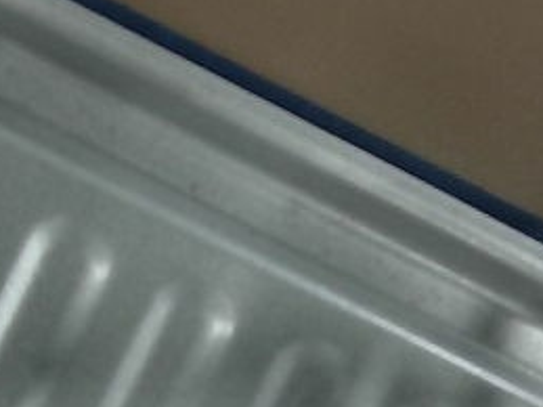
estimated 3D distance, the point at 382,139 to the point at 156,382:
0.051 metres
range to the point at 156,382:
0.146 metres
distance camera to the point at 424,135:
0.152 metres
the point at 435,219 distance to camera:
0.150 metres
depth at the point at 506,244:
0.151 metres
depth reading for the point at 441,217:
0.150 metres
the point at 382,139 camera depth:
0.151 metres
